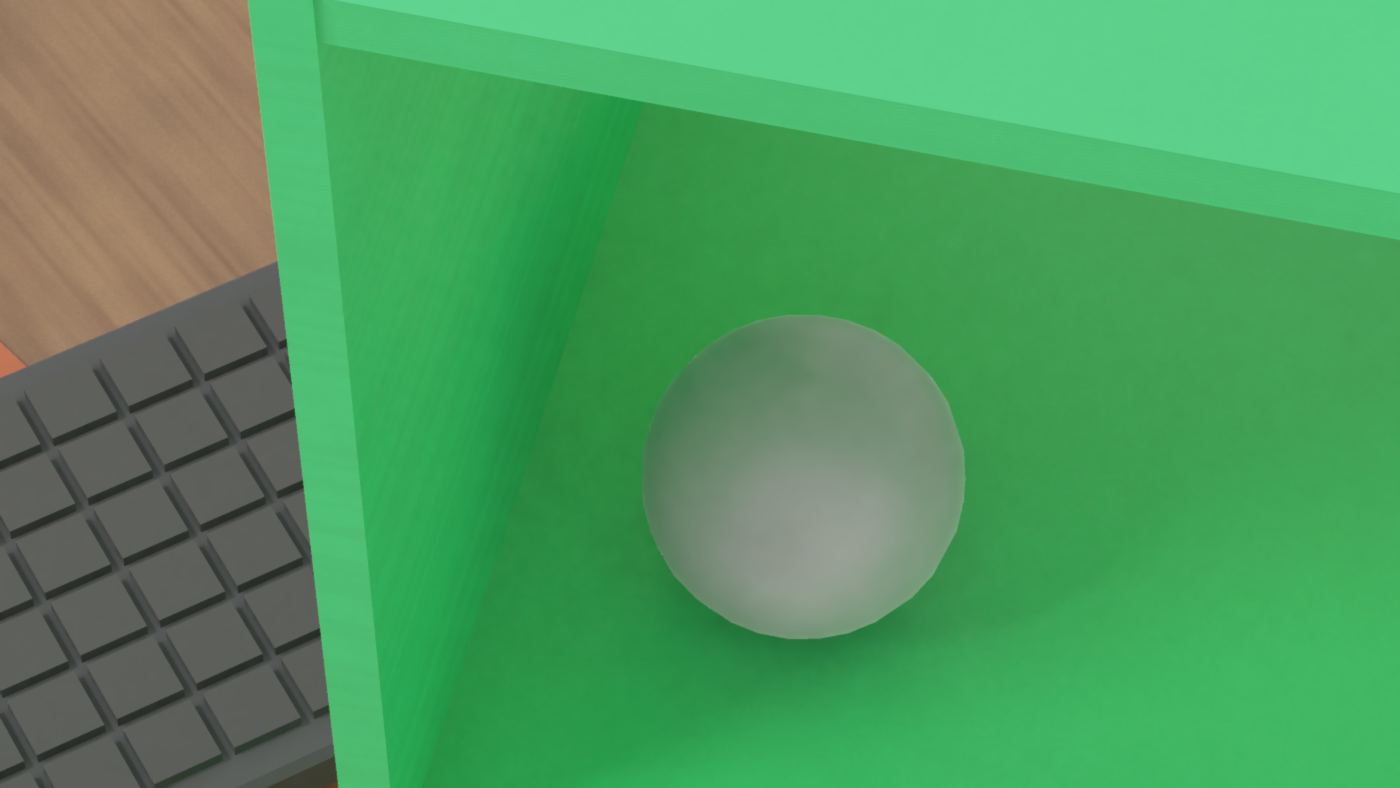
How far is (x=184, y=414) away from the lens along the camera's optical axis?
1030 millimetres

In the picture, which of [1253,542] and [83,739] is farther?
[83,739]

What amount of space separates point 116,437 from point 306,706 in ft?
0.278

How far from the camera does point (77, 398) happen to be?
103.2 cm

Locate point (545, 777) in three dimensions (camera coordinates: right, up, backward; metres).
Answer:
(-0.020, -0.050, -0.594)

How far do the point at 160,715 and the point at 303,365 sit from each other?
0.488 meters

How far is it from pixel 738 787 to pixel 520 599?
4.2cm

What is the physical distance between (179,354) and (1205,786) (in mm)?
491

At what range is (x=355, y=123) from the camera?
1.583 feet

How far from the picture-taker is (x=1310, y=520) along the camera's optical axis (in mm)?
619

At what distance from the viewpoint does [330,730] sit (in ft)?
3.222

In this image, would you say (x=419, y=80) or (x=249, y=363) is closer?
(x=419, y=80)

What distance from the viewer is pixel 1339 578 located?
614 millimetres

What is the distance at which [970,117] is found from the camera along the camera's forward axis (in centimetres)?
44.5

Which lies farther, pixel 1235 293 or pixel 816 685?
pixel 1235 293

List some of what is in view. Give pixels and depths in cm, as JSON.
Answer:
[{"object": "ball", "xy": [803, 476], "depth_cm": 57.6}]

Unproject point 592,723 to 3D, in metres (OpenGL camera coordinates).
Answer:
(-0.014, -0.044, -0.599)

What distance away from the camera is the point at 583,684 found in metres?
0.603
